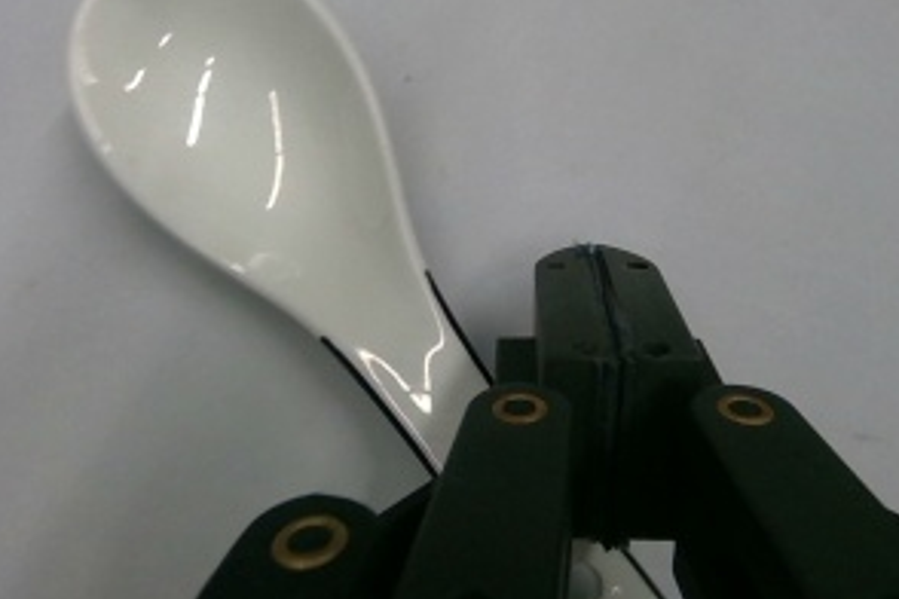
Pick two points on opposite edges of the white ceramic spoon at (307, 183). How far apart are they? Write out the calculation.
True span ≈ 3.2 cm
Opposite edges: (224, 267), (378, 113)
Span in pixels = √((378 − 224)² + (267 − 113)²) = 218 px
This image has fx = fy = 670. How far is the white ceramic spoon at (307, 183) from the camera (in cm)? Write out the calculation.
Distance from the camera = focal length × true span / span in pixels = 670 × 3.2 / 218 = 9.8 cm
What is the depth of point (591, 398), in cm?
7.5
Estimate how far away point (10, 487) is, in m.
0.095
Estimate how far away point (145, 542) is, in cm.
9.4
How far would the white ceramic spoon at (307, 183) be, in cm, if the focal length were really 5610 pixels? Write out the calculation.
Distance from the camera = focal length × true span / span in pixels = 5610 × 3.2 / 218 = 82.3 cm
